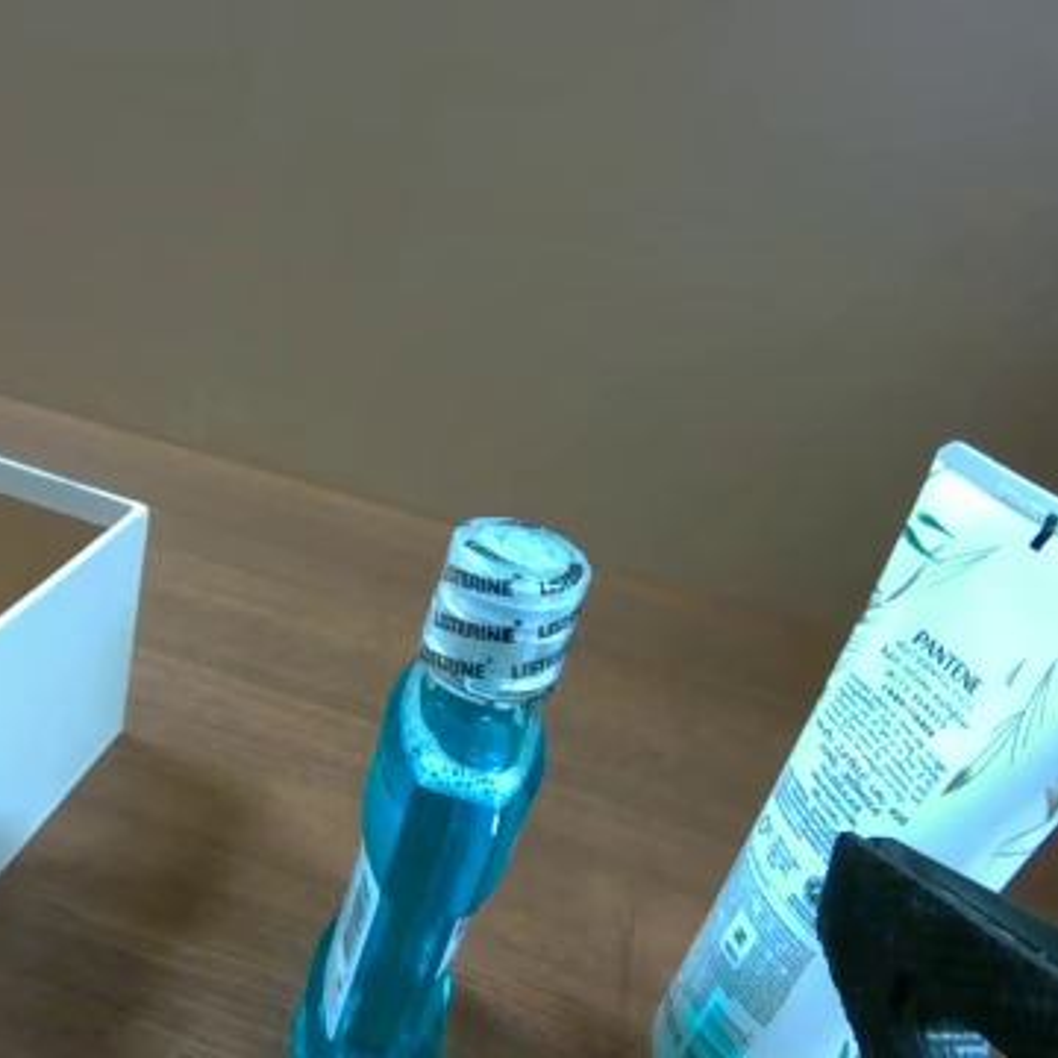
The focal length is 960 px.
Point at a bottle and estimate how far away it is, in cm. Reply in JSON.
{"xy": [454, 777], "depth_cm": 19.8}
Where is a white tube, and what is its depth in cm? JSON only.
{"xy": [1035, 630], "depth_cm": 19.4}
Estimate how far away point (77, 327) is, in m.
0.625
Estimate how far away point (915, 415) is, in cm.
55.5
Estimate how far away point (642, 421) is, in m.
0.585
